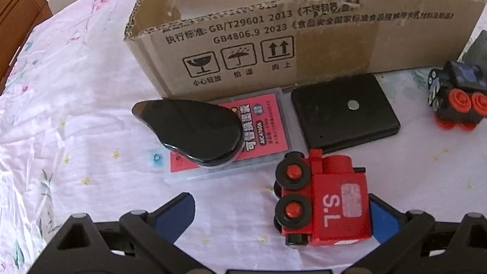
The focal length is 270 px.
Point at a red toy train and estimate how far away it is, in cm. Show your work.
Location: (323, 205)
Edges: (279, 198), (368, 196)
Apparent size = √((368 − 279)² + (198 − 196)²) = 89 px
Real size ≈ 4.6 cm
Distance from the camera = focal length × real size ÷ apparent size = 270 × 4.6 ÷ 89 = 14.0 cm
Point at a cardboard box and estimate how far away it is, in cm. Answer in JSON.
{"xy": [395, 8], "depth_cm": 14.3}
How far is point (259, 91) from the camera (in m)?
0.190
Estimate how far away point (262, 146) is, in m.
0.169
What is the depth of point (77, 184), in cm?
16.7
